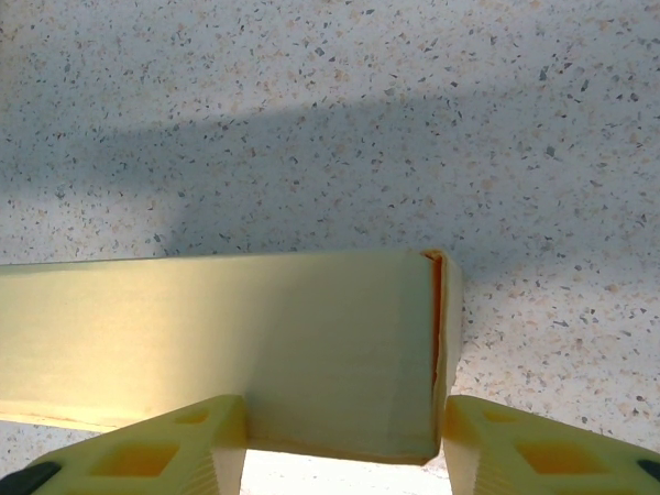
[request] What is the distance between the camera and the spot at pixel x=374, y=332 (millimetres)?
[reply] 85
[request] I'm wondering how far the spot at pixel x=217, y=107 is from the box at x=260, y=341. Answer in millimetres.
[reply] 161
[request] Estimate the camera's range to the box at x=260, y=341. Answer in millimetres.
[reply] 92
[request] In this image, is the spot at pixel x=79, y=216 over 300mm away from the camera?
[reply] Nope.
